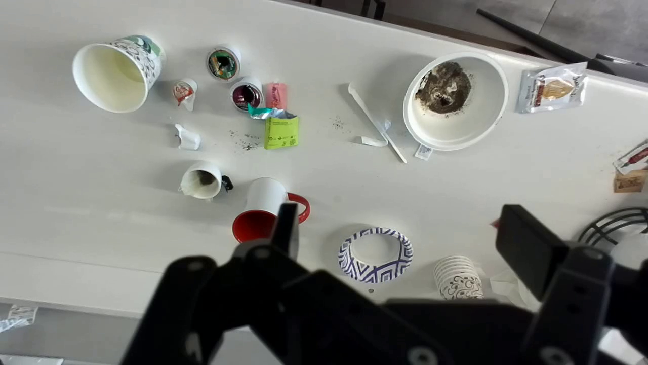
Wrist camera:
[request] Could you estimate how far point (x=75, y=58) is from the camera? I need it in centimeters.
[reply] 45 centimeters.
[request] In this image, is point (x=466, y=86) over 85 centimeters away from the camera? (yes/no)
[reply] No.
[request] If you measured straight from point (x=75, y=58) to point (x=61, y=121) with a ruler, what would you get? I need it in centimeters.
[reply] 22 centimeters.
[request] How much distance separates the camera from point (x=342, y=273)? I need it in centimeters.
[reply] 83 centimeters.
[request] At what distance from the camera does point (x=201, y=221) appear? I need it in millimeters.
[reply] 743 millimeters.
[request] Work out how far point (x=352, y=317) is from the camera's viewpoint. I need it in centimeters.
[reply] 8 centimeters.
